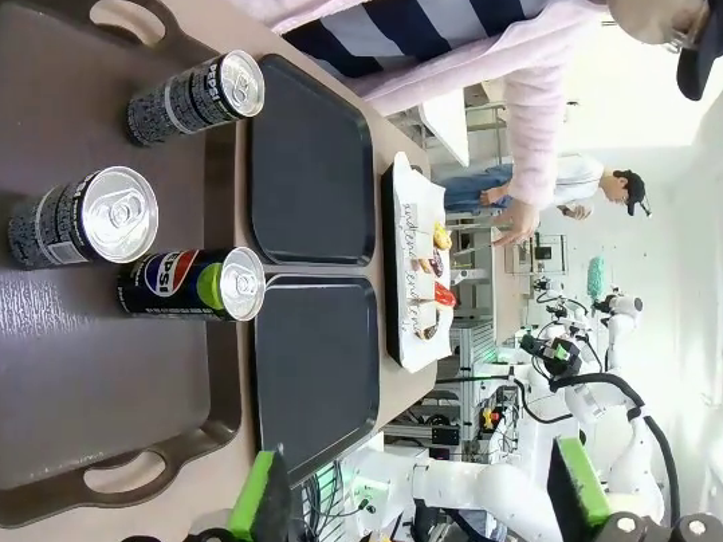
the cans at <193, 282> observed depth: 0.32 metres
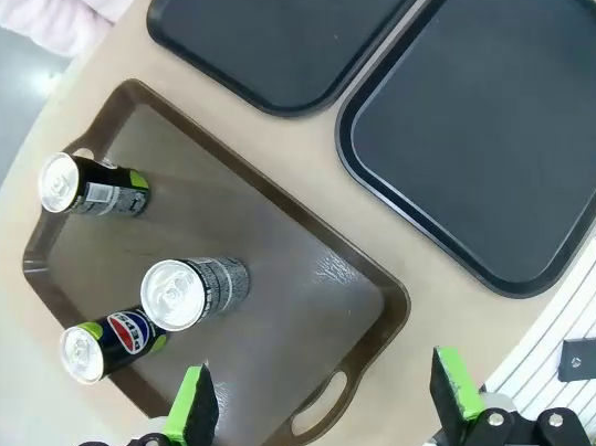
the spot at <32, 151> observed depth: 0.45 metres
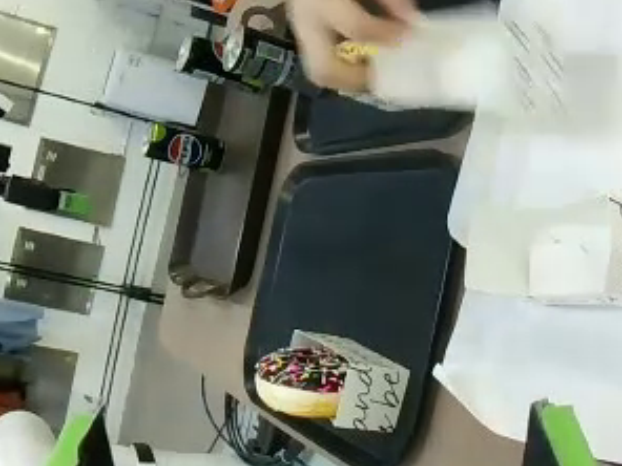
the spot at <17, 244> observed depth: 3.89 metres
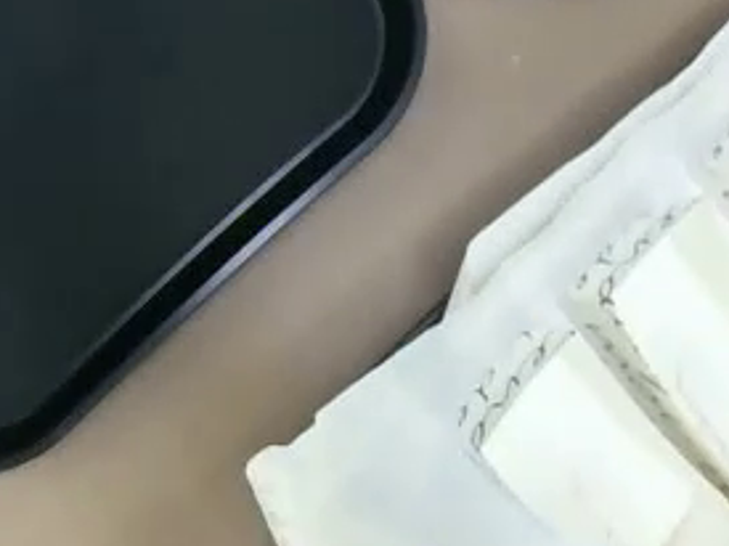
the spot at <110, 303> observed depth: 0.28 metres
